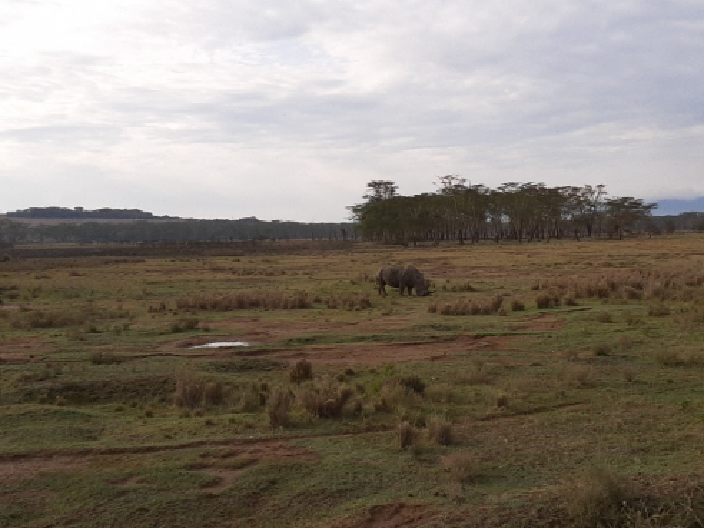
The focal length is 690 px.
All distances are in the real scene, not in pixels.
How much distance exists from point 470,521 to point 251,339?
11.2m

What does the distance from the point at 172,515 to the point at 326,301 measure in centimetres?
1779

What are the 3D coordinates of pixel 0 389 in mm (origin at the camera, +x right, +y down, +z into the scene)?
(-5319, 1923, 11068)

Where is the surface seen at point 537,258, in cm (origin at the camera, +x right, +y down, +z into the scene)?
(1383, -42, 5003)

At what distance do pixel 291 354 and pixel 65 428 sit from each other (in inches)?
226

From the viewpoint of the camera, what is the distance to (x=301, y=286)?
106 ft

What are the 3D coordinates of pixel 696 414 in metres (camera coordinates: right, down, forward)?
(4.49, 1.97, 8.55)

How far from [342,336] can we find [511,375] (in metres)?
5.80

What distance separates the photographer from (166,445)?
27.5 ft

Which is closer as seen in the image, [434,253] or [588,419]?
[588,419]

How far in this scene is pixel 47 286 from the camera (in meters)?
33.7

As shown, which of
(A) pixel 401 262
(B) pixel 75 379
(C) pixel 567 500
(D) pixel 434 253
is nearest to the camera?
(C) pixel 567 500

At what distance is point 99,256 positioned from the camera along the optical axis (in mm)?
77717

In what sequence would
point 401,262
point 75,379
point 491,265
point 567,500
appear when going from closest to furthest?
point 567,500 → point 75,379 → point 491,265 → point 401,262

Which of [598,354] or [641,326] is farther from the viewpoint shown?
[641,326]

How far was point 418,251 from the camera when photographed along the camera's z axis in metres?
75.4

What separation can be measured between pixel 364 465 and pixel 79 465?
3.12m

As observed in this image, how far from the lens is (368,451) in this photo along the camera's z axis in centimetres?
790

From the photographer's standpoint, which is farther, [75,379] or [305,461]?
[75,379]

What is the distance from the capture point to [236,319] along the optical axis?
2063 centimetres

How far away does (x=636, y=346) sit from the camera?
13.6 meters

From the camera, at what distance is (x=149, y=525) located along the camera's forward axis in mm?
6416

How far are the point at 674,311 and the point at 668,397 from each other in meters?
9.52
